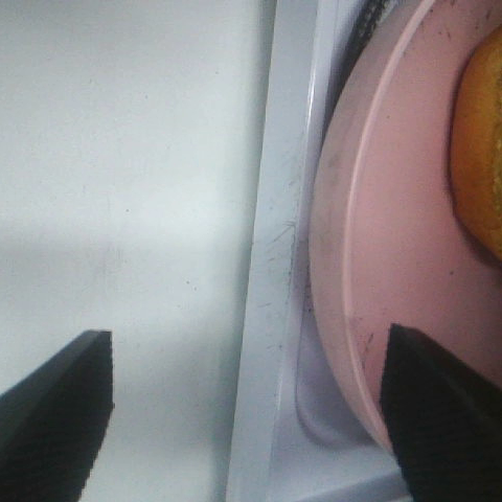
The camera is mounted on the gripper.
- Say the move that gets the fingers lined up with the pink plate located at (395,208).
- The offset is 6.0 cm right and 0.6 cm up.
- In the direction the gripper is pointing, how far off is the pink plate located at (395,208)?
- I'd say 9.4 cm.
